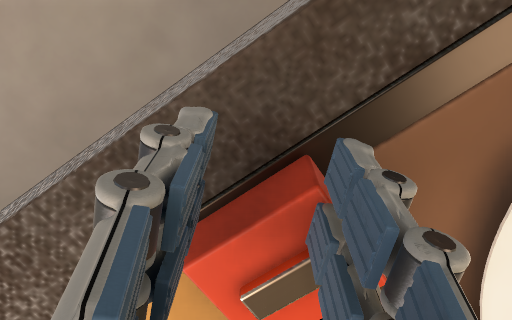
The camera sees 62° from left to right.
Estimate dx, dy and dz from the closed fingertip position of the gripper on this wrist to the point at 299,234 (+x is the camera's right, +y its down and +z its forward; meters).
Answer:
(0.015, 0.015, 0.028)

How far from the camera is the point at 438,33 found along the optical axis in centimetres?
18.3

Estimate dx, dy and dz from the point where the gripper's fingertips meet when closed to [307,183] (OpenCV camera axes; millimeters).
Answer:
(18, -6, 26)

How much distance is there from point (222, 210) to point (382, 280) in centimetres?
7.9

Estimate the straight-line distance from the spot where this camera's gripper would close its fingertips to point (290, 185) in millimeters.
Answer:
36

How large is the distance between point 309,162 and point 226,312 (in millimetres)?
77

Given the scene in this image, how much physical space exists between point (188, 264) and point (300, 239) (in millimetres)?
49

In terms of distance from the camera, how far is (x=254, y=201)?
19.1 cm

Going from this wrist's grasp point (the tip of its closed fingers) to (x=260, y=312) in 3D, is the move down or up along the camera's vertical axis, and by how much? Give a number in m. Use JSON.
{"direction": "down", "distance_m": 0.049}

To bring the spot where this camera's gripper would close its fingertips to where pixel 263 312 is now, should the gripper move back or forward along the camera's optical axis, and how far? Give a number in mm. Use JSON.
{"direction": "forward", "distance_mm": 34}

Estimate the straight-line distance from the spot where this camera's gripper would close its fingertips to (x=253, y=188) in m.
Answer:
0.055

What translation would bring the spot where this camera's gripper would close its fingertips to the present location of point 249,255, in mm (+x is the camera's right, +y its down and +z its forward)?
(-6, 24, 32)

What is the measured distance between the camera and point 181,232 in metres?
0.106

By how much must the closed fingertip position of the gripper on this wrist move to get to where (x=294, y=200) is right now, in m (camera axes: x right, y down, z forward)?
(0.012, 0.000, 0.023)

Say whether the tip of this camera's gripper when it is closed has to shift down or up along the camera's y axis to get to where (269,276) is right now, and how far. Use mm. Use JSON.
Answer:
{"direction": "down", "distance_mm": 33}

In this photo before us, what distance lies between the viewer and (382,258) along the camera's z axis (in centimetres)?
10.6

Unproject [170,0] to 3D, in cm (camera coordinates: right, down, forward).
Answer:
(-17.7, -33.0, 88.5)

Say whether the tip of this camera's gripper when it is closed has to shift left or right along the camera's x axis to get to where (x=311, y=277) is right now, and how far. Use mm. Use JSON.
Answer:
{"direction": "right", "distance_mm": 20}

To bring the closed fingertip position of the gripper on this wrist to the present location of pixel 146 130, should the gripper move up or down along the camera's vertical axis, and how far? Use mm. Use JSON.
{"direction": "up", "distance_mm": 24}

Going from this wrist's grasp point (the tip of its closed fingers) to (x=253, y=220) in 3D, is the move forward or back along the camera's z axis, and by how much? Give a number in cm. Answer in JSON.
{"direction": "forward", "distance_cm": 2.9}
